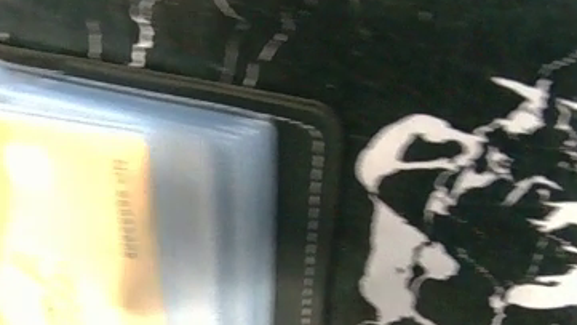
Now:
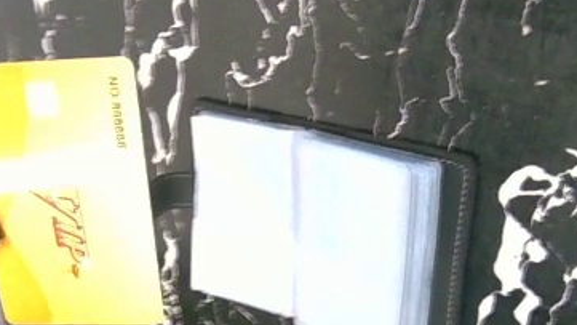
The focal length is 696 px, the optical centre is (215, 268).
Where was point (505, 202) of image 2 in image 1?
[372, 182]
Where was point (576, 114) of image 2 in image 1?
[517, 3]
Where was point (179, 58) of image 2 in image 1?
out of view
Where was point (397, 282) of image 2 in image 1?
out of view
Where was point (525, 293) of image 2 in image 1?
out of view
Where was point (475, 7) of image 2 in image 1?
out of view
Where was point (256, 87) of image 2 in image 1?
out of view
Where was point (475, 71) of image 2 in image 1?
out of view
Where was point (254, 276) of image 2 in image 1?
out of view
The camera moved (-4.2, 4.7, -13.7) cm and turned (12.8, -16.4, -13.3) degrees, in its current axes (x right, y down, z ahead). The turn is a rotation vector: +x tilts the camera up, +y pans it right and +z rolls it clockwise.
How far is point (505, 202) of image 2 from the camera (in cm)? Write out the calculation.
Match in image 1: (372, 182)
Lens distortion: small
Without the rotation = (372, 182) rotated by (-12.8, 16.4, 13.3) degrees = (602, 405)
Shift in y = 405 - 202 = 203 px
Pixels from centre = 405 - 268 = 137 px
Depth = (focal length × move down - pixels from centre × move ahead) / shift = (696 × 4.7 - 137 × (-13.7)) / 203 = (3271.2 - (-1876.9)) / 203 = 5148.1 / 203 = 25.4 cm
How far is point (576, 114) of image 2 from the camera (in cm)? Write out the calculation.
Match in image 1: (517, 3)
Lens distortion: small
Without the rotation = (517, 3) rotated by (-12.8, 16.4, 13.3) degrees = (816, 246)
Shift in x = 816 - 576 = 240 px
Pixels from centre = 816 - 215 = 601 px
Depth = (focal length × move right - pixels from centre × move ahead) / shift = (696 × (-4.2) - 601 × (-13.7)) / 240 = (-2923.2 - (-8233.7)) / 240 = 5310.5 / 240 = 22.1 cm
